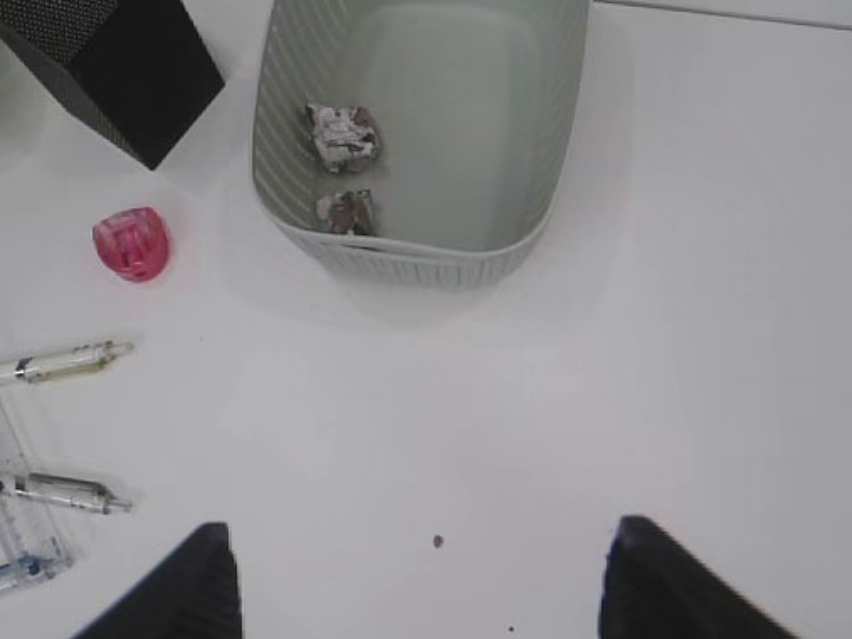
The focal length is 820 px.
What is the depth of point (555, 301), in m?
0.467
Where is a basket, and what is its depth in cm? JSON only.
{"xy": [466, 83], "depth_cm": 49.7}
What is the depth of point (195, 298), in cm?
48.2
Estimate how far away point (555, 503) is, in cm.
44.3
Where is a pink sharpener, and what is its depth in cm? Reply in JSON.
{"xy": [130, 237], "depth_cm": 47.4}
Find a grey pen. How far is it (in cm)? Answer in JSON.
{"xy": [86, 495], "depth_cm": 45.0}
